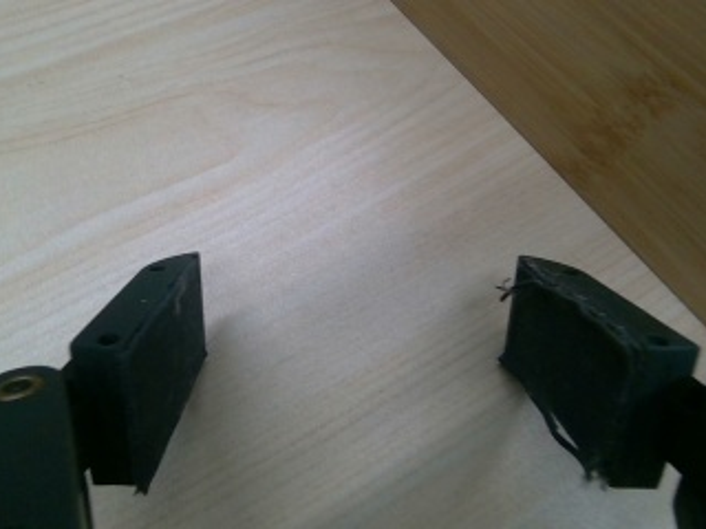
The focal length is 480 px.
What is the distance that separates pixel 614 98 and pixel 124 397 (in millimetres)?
112

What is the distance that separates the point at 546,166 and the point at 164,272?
10.3 centimetres

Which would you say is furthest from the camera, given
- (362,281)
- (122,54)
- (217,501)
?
(122,54)

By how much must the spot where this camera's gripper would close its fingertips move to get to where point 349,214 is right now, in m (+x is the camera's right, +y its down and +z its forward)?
(-0.002, -0.020, 0.007)

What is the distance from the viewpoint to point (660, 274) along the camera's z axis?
0.387ft

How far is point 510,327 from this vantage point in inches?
3.95

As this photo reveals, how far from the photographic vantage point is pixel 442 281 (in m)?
0.12

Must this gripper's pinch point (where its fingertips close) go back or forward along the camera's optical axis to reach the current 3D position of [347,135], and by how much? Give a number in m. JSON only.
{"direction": "forward", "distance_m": 0.018}

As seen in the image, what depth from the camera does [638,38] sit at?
0.320 ft

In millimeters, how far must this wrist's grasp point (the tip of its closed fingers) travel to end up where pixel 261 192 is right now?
37

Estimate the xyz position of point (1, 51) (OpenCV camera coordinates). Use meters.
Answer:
(-0.108, -0.065, 0.138)

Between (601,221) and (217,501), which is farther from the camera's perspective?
(601,221)

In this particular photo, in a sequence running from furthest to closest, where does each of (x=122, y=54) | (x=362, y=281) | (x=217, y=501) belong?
(x=122, y=54)
(x=362, y=281)
(x=217, y=501)

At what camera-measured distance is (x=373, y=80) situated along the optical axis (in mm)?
142

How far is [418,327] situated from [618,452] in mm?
48

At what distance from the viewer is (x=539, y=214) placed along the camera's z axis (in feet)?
0.41

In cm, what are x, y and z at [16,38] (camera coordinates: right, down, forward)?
(-10.5, -7.1, 14.1)

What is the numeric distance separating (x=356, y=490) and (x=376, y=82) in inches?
4.30

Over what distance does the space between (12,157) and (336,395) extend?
0.350 feet

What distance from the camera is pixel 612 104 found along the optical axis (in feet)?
0.36

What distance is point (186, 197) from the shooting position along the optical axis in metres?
0.12

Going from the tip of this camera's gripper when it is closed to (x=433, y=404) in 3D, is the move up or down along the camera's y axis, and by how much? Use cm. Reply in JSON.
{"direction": "down", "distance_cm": 2.2}

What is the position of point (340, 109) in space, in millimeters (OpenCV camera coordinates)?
(-4, -44, 136)

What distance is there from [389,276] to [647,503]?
67 mm

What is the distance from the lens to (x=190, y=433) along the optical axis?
95mm

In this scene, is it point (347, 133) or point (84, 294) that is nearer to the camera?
point (84, 294)

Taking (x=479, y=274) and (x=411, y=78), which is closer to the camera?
(x=479, y=274)
